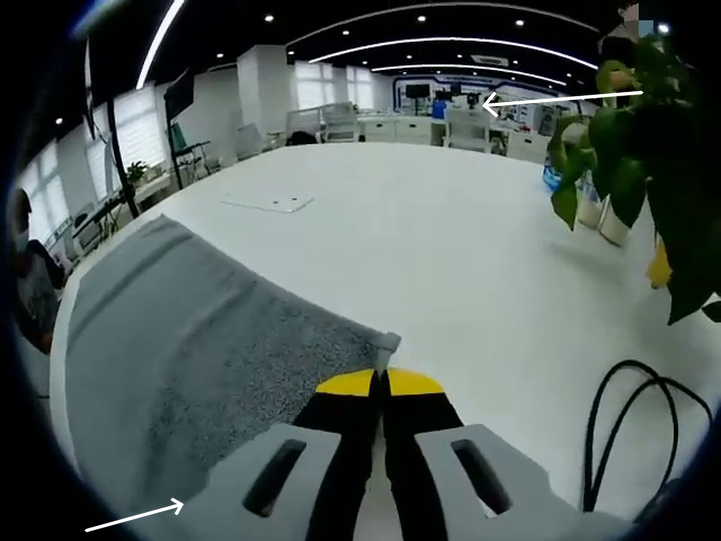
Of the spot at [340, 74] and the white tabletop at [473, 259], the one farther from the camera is the spot at [340, 74].
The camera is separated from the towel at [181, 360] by 0.13 meters.
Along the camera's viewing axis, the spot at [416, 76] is 5.07 meters out.
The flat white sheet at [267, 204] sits 0.39 meters from the camera.
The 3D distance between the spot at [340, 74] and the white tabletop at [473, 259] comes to 6.84 meters.
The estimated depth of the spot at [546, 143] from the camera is 1.58 meters.
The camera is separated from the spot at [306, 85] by 4.19 meters.
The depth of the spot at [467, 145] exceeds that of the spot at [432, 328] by 1.91 meters.
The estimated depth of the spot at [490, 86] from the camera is 4.30 meters.
